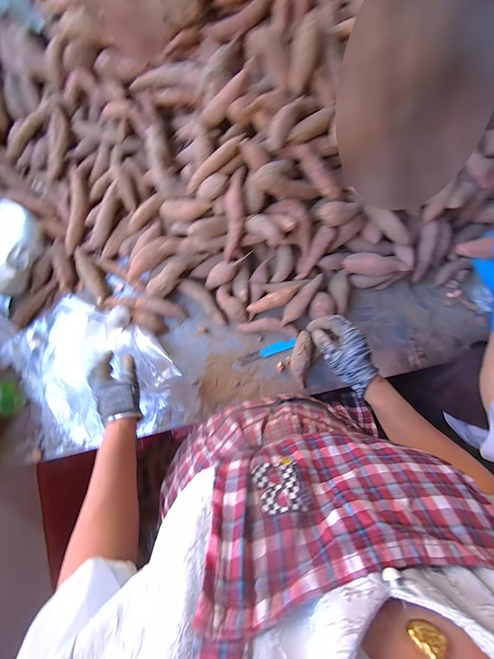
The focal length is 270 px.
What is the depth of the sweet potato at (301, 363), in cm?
54.3
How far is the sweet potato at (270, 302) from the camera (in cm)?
53.5
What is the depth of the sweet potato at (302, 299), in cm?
54.3
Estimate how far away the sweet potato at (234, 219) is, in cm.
50.6
